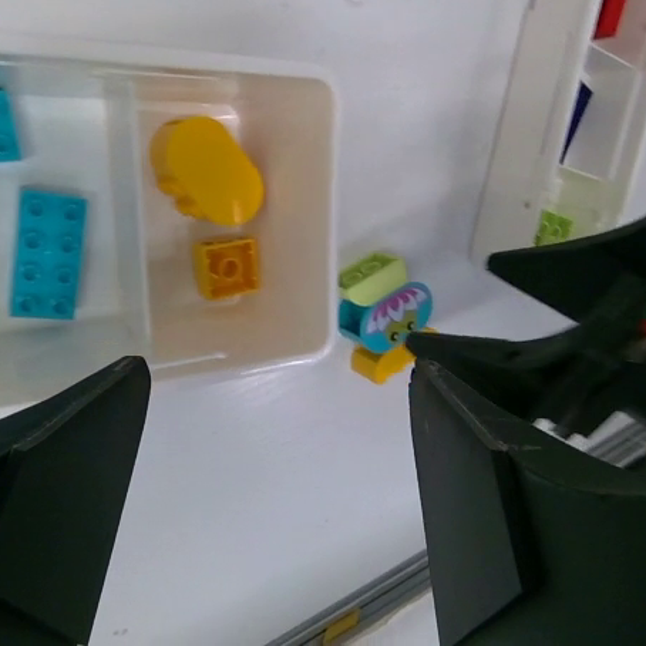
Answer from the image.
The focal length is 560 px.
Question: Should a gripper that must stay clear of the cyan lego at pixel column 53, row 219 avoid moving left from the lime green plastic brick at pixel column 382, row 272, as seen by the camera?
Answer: Yes.

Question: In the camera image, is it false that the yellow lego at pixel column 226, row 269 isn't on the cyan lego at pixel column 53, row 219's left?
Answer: No.

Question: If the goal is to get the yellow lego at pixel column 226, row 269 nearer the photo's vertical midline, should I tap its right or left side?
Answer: Left.

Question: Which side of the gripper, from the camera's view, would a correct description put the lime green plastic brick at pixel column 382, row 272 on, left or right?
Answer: Right.

